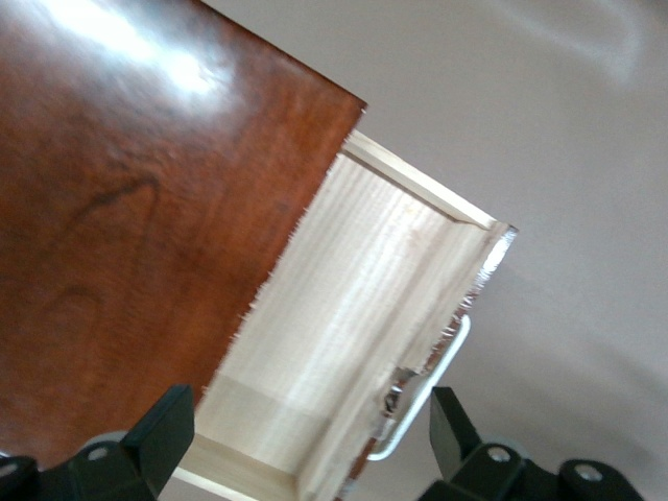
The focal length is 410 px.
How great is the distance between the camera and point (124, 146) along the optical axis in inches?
10.27

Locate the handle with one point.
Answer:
[421, 395]

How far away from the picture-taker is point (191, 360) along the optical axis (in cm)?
28.3

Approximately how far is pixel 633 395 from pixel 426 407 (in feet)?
0.94

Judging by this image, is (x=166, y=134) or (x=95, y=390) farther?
(x=95, y=390)

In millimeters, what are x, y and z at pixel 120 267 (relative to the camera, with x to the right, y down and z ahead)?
(-146, 9, 272)

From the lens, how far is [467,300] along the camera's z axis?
1.051 ft

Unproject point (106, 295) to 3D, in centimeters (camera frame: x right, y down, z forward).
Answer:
(-15.7, 2.8, 27.4)

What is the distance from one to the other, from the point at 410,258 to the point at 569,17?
36.0 cm

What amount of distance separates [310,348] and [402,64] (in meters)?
0.34

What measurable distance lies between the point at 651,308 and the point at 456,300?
38.2cm

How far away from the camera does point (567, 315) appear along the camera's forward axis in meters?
0.53

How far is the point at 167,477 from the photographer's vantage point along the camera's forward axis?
131 millimetres

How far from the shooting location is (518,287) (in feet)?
1.69

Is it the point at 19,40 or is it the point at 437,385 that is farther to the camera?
the point at 437,385

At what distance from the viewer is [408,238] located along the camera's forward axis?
0.38 metres

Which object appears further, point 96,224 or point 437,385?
point 437,385

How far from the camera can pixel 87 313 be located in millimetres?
275
